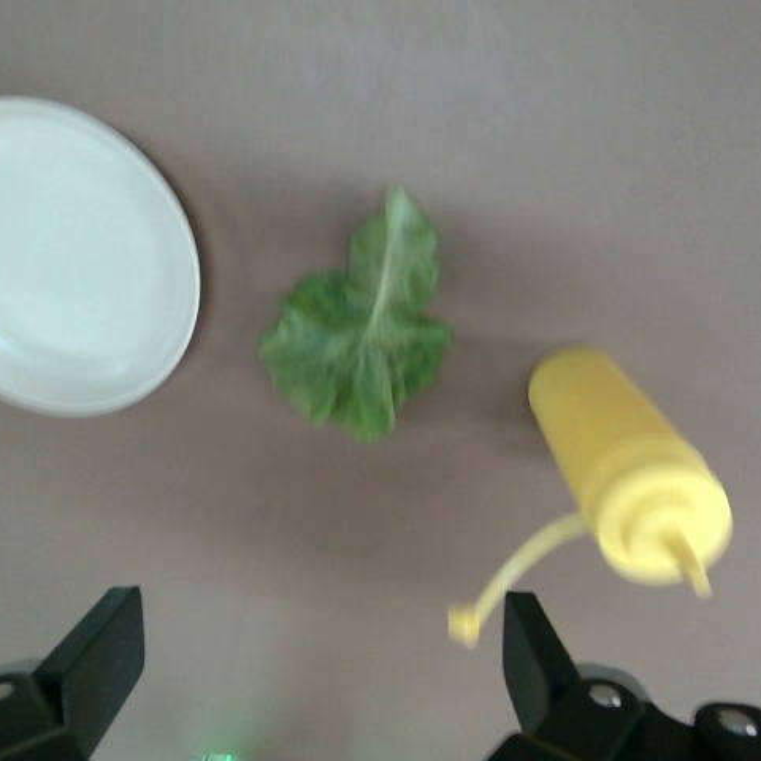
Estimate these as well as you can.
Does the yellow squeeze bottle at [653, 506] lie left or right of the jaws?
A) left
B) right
B)

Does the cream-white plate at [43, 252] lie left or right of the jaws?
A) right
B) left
B)

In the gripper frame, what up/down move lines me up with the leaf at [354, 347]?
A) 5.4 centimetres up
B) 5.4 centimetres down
A)

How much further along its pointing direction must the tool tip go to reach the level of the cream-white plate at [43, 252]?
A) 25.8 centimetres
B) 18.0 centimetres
A)

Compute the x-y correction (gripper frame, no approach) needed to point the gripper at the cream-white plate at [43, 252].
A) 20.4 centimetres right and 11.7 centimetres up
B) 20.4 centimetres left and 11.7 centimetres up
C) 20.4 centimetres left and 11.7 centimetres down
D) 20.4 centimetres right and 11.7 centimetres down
B)

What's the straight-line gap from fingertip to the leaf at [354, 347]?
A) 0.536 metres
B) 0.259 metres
B)

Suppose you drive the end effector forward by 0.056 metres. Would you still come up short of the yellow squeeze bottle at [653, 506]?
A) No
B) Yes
B)

